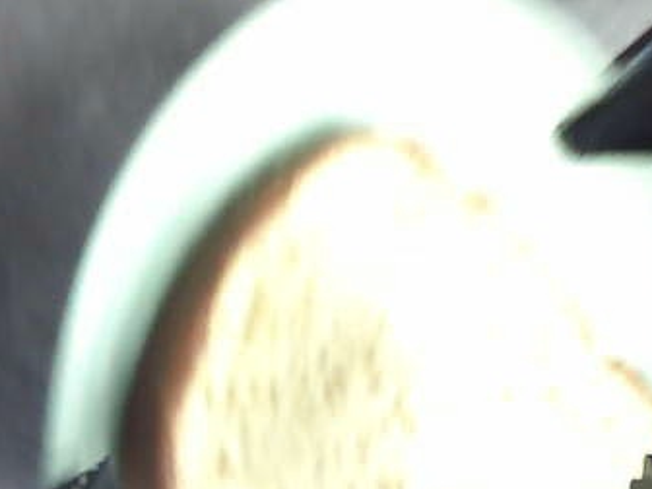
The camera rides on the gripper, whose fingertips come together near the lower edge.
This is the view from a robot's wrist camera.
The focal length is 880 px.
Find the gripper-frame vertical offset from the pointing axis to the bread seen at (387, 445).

down by 2.1 cm

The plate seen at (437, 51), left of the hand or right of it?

right

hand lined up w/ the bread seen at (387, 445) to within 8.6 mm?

no

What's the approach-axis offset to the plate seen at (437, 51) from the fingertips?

approximately 12.8 cm

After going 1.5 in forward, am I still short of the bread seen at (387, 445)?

yes

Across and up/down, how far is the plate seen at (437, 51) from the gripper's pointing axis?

right by 1.6 cm, then up by 5.4 cm

